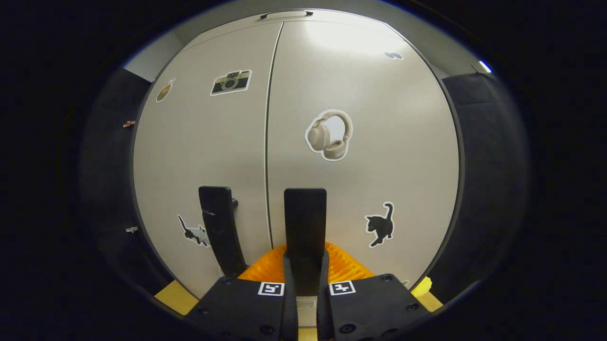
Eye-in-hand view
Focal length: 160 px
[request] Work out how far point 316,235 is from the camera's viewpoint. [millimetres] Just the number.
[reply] 100
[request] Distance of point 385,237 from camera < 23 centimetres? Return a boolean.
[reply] true
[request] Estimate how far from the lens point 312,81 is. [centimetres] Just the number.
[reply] 13.2
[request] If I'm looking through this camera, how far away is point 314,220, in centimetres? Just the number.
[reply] 10.0
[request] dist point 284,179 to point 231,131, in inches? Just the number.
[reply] 3.0
